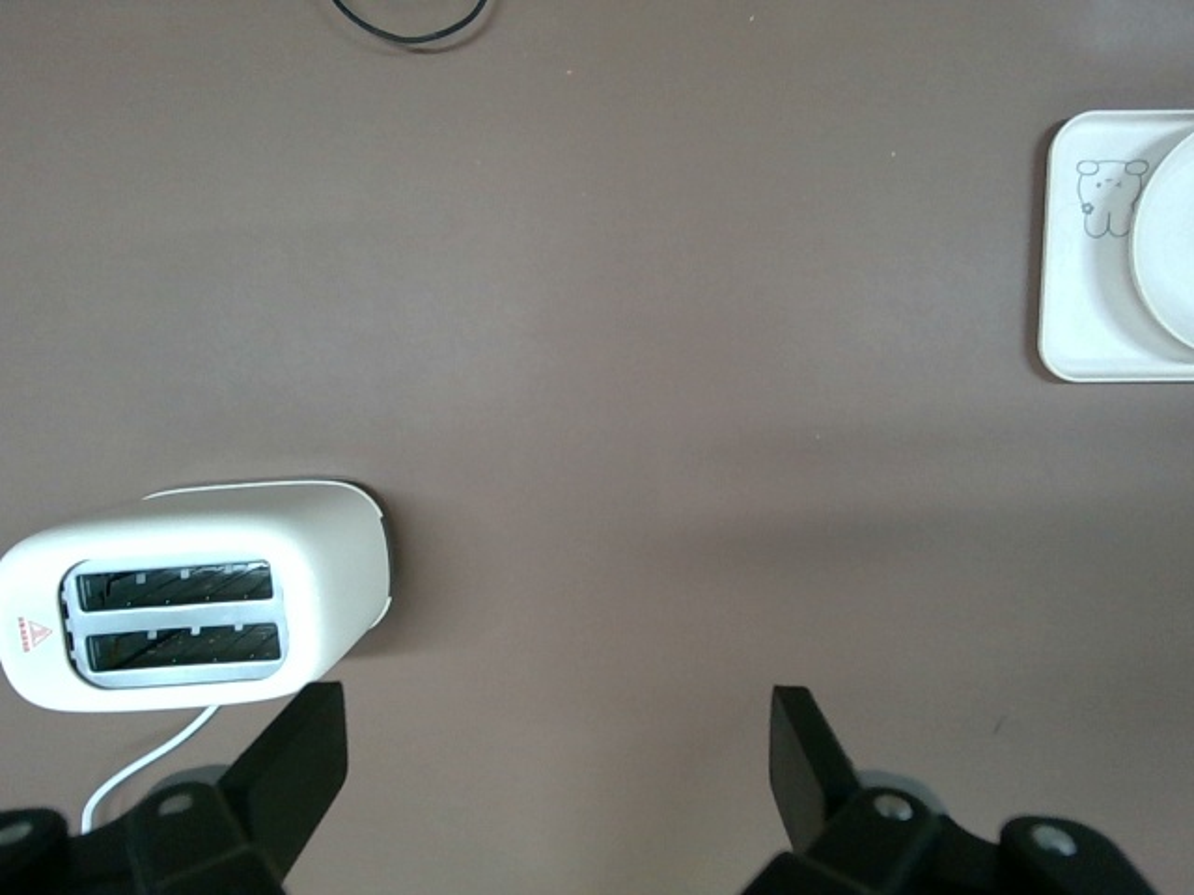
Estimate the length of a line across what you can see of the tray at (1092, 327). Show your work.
Real span ≈ 22.2 cm
Opposite edges: (1116, 110), (1116, 381)
Span in the image = 381 − 110 = 271 px
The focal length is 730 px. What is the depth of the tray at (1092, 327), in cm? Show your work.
Distance = focal length × real span / span in the image = 730 × 22.2 / 271 = 59.8 cm
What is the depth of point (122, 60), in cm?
57.4
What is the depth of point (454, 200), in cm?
59.1
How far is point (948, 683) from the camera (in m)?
0.639
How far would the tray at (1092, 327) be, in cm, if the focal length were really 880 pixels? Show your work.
Distance = focal length × real span / span in the image = 880 × 22.2 / 271 = 72.1 cm
